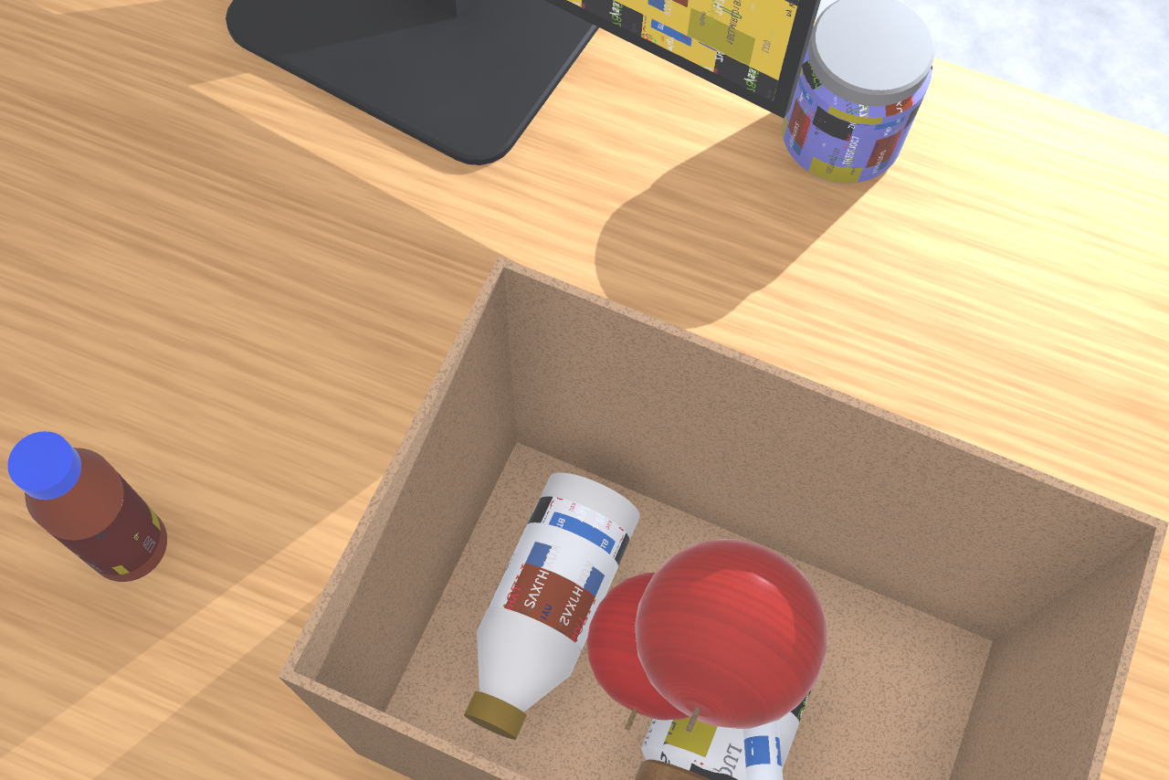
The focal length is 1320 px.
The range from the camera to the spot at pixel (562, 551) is 27.3 in.
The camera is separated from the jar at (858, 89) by 30.0 in.
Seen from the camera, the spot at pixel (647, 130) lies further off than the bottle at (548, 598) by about 7.1 in.
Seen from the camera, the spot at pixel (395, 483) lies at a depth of 21.4 in.
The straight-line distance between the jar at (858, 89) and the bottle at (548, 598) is 13.5 in.
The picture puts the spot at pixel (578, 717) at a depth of 28.1 in.
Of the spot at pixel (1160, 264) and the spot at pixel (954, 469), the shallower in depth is the spot at pixel (954, 469).
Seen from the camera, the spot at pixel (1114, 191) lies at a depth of 33.6 in.
